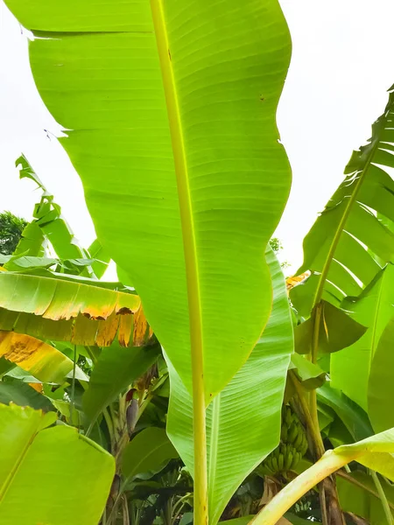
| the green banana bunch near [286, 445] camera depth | 417.7 cm. |
